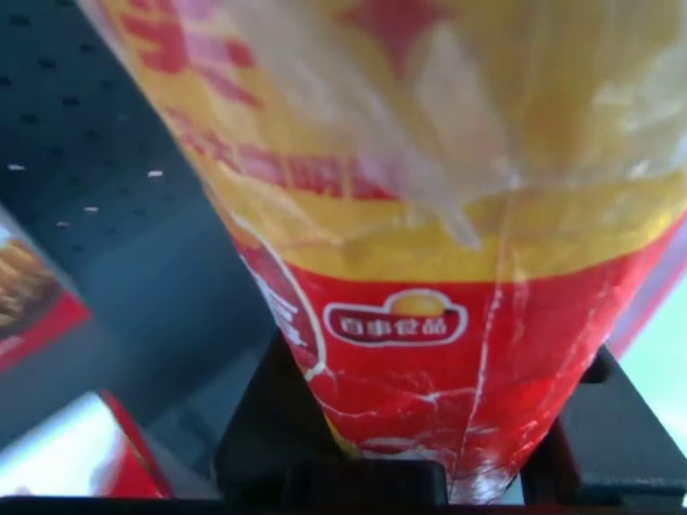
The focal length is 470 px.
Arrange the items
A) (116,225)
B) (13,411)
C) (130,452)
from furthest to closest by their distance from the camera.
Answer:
(116,225), (13,411), (130,452)

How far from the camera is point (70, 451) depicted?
0.473ft

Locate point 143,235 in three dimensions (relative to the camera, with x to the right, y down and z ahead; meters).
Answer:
(-0.156, -0.017, 0.382)

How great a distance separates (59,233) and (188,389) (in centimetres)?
14.9

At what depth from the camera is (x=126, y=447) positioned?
145 millimetres

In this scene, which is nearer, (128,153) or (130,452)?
(130,452)

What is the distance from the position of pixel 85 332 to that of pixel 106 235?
76 millimetres

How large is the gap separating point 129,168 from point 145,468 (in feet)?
0.87

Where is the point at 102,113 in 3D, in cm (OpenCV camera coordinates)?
(-15.7, -9.4, 32.1)

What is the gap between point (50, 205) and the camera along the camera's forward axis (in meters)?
0.33

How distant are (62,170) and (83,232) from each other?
4.9 centimetres

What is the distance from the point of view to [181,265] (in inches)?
14.33

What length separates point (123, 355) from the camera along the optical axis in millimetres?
320

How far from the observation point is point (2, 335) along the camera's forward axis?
0.984 ft

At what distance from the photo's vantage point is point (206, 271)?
360 mm

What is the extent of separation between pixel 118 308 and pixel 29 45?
169 mm

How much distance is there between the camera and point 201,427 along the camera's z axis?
0.28 m

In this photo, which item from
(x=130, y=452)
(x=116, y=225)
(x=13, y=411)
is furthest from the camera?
(x=116, y=225)

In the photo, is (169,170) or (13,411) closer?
(13,411)

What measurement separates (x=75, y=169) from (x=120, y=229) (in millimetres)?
58

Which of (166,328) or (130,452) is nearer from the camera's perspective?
(130,452)

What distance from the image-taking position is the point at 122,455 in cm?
14.4

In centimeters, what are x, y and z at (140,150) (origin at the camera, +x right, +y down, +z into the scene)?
(-14.5, -7.7, 35.3)
